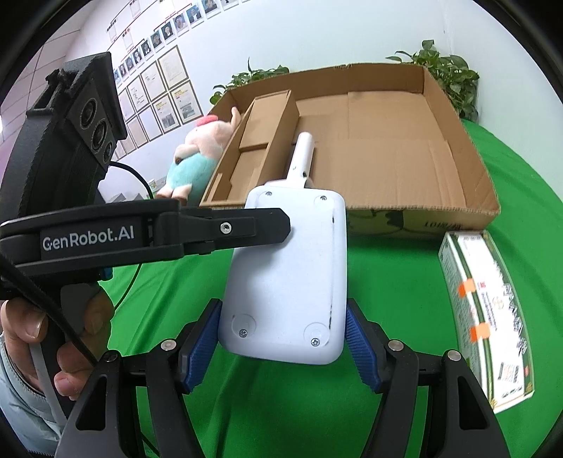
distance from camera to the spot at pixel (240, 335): 0.10 m
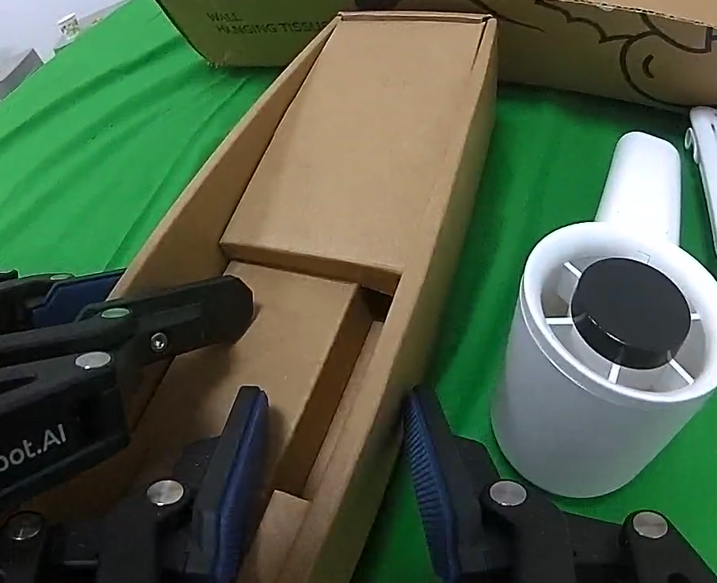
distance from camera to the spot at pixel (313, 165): 0.17 m
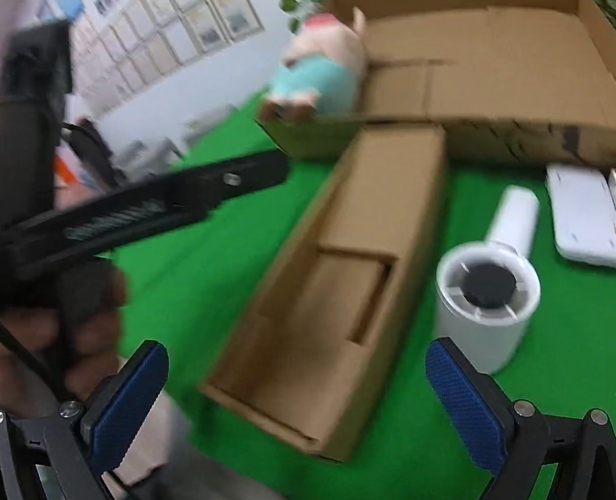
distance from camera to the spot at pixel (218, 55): 1.74 m
